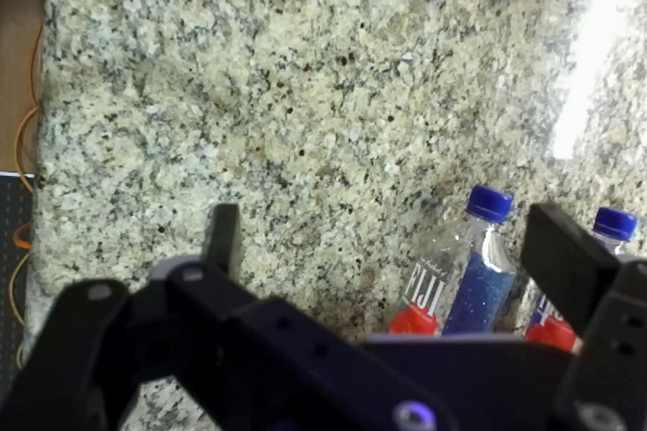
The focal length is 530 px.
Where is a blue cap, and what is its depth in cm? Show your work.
Location: (490, 202)
Endpoints: (469, 196), (509, 212)
Apparent span = √((509 - 469)² + (212 - 196)²) = 43 px
Physical span ≈ 3.1 cm
Distance from the camera = focal length × physical span / apparent span = 530 × 3.1 / 43 = 38.2 cm
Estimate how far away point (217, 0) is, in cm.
34.7
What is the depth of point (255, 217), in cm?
39.5
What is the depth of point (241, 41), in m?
0.36
